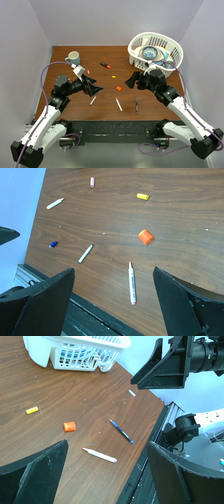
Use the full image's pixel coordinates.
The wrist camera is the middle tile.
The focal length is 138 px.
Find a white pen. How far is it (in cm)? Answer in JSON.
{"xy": [86, 253], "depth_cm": 46.6}
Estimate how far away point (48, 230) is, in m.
0.608
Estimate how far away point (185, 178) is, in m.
0.327
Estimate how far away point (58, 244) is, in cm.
56.1
